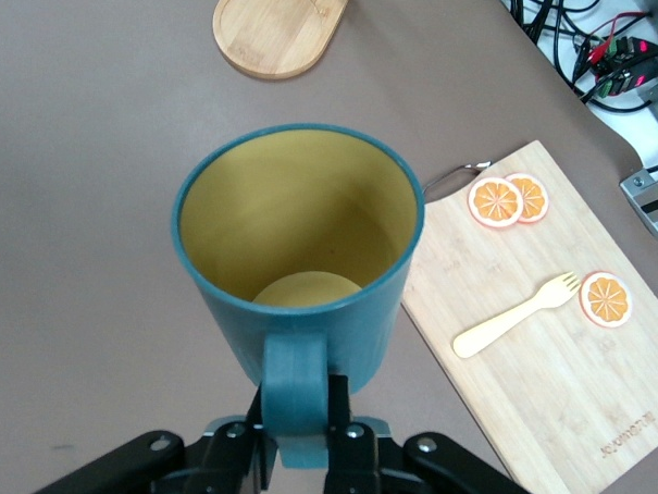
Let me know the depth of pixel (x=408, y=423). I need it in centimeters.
41.4 centimeters
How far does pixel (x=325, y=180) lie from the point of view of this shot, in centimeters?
16.8 centimeters
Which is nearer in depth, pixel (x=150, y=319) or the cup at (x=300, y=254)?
the cup at (x=300, y=254)
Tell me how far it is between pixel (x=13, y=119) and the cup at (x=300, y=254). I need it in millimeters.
444 millimeters
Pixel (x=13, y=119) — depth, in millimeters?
462 millimeters
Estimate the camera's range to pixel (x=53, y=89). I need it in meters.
0.473 meters
